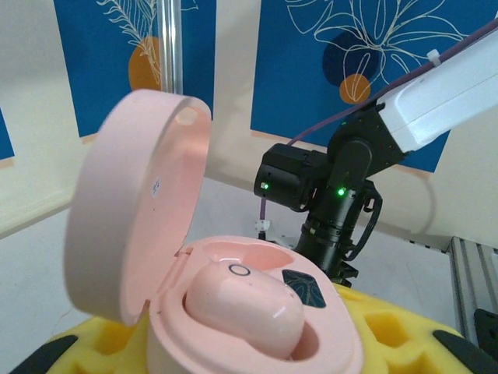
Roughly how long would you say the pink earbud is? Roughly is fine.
Around 2 cm long.
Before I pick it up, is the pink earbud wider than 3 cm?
no
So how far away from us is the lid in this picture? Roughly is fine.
About 5 cm from the camera.
